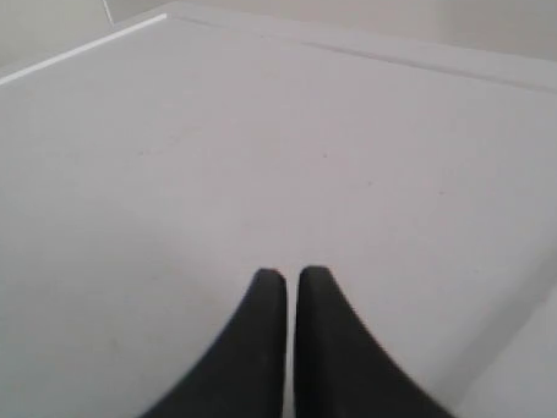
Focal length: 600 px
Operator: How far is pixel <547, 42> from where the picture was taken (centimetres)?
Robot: 43.6
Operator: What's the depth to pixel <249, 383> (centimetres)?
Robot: 7.9
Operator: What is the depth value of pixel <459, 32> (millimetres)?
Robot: 486
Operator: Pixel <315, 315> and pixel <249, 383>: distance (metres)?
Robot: 0.021
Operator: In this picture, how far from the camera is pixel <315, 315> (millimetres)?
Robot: 97
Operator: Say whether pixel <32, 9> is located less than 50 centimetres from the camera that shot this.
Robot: No.
